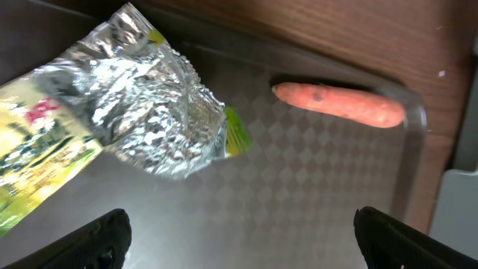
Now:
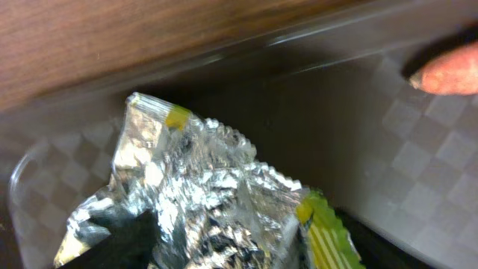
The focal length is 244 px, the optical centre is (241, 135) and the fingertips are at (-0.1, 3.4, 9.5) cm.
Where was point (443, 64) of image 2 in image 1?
[287, 86]
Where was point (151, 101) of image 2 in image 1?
[141, 17]
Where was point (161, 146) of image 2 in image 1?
[137, 48]
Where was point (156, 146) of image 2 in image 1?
[133, 46]
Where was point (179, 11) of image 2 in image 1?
out of view
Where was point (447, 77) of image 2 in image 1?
[285, 92]
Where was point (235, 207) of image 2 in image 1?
[177, 107]
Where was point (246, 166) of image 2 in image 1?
[195, 85]
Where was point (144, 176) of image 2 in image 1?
[114, 62]
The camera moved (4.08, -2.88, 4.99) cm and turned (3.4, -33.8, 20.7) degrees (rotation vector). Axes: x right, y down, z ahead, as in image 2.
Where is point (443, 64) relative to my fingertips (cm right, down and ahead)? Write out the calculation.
In image 1: (287, 86)
Lens distortion: small
With the camera's turn undone = (287, 86) rotated by (-3.4, 33.8, -20.7) degrees = (445, 38)
Disparity in y = 38 - 64 = -26 px
Pixels from centre = 38 - 135 = -97 px
Depth = (focal length * move down - pixels from centre * move ahead) / disparity = (244 * (-2.88) - (-97) * 4.99) / (-26) = (-702.72 - (-484.03)) / (-26) = -218.69 / (-26) = 8.4 cm
Right of the camera = (x - centre x) * depth / focal length = (443 - 241) * 8.4 / 244 = 7.0 cm
Down from the camera = (y - centre y) * depth / focal length = (64 - 135) * 8.4 / 244 = -2.4 cm
Offset = (right, down, depth) - fingertips = (7.0, -2.4, 8.4) - (-0.1, 3.4, 9.5) = (7.1, -5.8, -1.1) cm
Would the fingertips close on that exact spot? no
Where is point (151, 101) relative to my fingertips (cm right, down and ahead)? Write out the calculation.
In image 1: (141, 17)
Lens distortion: small
With the camera's turn undone = (141, 17) rotated by (-3.4, 33.8, -20.7) degrees = (260, 58)
Disparity in x = 260 - 151 = 109 px
Pixels from centre = 260 - 241 = 19 px
Depth = (focal length * move right - pixels from centre * move ahead) / disparity = (244 * 4.08 - 19 * 4.99) / 109 = (995.52 - 94.81) / 109 = 900.71 / 109 = 8.3 cm
Right of the camera = (x - centre x) * depth / focal length = (151 - 241) * 8.3 / 244 = -3.1 cm
Down from the camera = (y - centre y) * depth / focal length = (101 - 135) * 8.3 / 244 = -1.2 cm
Offset = (right, down, depth) - fingertips = (-3.1, -1.2, 8.3) - (-0.1, 3.4, 9.5) = (-3.0, -4.6, -1.2) cm
Would the fingertips close on that exact spot? no
